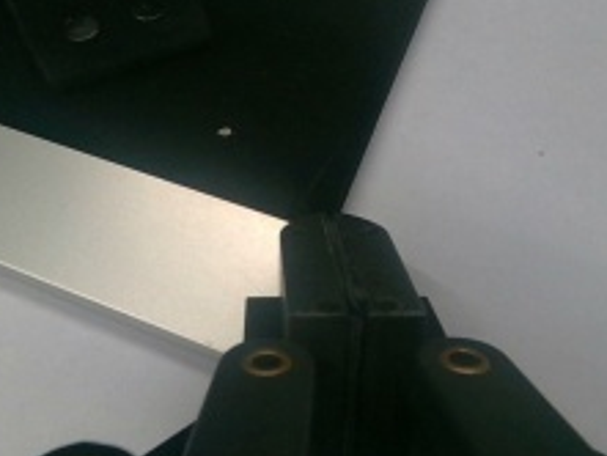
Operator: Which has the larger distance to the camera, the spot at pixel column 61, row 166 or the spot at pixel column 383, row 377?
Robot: spot at pixel column 61, row 166
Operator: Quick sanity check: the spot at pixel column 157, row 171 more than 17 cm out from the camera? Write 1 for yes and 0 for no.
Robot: 0
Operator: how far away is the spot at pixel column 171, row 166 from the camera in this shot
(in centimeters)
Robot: 12.7
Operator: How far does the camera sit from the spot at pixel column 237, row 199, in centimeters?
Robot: 10.3
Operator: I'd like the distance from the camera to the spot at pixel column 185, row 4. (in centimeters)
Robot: 14.0
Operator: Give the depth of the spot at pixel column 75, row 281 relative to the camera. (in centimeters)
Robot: 11.4
